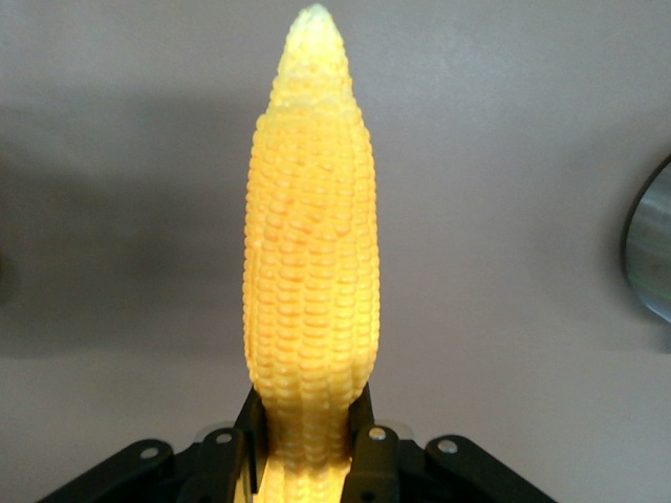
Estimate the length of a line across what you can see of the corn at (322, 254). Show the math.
Actual size ≈ 4.3 cm
Edges: (245, 254), (377, 254)
Apparent size = 377 − 245 = 132 px
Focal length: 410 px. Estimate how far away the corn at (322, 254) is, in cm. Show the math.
Distance from the camera = focal length × actual size / apparent size = 410 × 4.3 / 132 = 13.4 cm
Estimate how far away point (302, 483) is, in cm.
13.6
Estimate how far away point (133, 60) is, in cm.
35.2
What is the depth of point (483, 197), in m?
0.410
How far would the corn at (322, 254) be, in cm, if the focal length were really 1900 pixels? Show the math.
Distance from the camera = focal length × actual size / apparent size = 1900 × 4.3 / 132 = 61.9 cm
